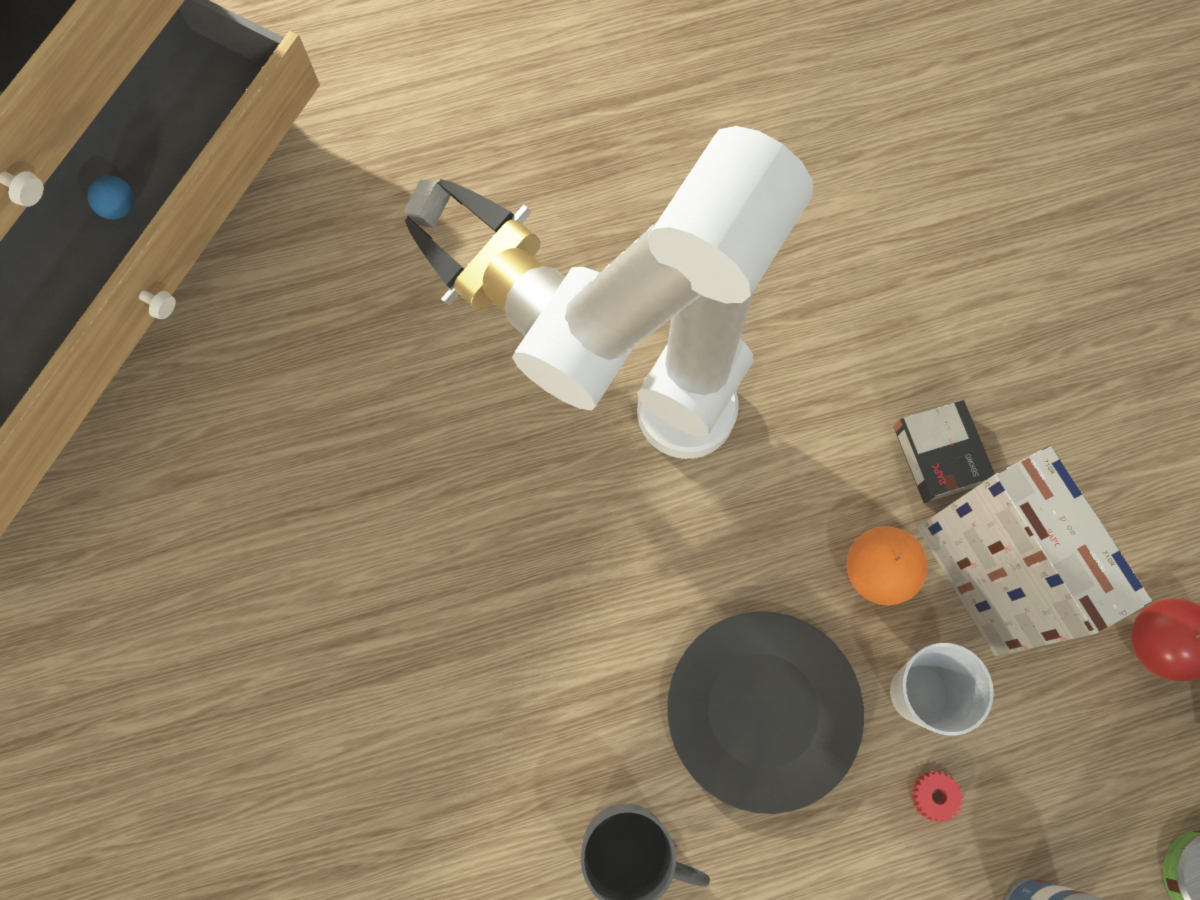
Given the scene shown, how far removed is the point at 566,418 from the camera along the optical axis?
45.07 inches

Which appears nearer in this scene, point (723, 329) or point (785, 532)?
point (723, 329)

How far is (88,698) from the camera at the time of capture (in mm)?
1066

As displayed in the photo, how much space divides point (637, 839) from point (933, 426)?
0.51m

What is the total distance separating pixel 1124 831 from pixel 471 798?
632 mm

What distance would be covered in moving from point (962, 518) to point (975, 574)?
0.07 m

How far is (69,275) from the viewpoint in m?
1.08

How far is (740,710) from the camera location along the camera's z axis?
3.481 ft

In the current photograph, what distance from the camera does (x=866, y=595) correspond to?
1.05 metres

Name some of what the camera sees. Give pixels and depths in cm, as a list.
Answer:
- box (943, 451): 110.6 cm
- mug (632, 856): 102.5 cm

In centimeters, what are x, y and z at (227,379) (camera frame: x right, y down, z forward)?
(-40.1, -7.6, 115.5)

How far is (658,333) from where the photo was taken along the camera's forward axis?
1.17 m

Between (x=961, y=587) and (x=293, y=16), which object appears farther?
(x=293, y=16)

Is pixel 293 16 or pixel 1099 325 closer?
pixel 1099 325

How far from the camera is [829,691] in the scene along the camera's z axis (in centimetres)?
106.1

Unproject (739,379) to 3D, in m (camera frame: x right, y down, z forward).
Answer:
(0.133, -0.067, 1.026)

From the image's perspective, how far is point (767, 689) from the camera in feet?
3.50

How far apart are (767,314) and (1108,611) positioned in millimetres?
476
